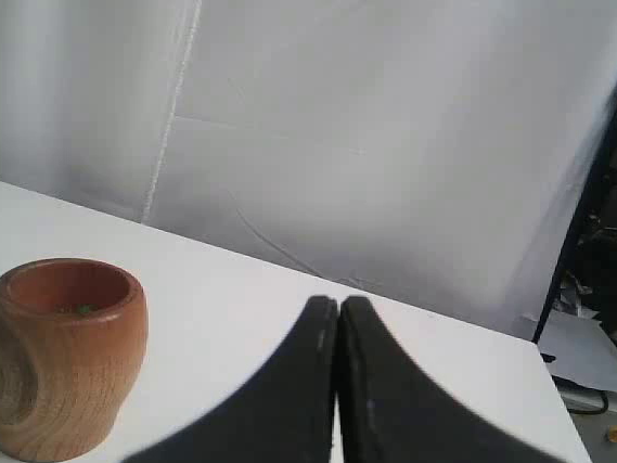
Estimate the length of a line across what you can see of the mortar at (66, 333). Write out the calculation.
True span ≈ 13.2 cm
Edge pixels: (66, 258), (66, 460)
Apparent span = 460 − 258 = 202 px
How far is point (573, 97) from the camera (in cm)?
70.5
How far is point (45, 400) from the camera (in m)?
0.32
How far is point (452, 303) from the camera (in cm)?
78.9
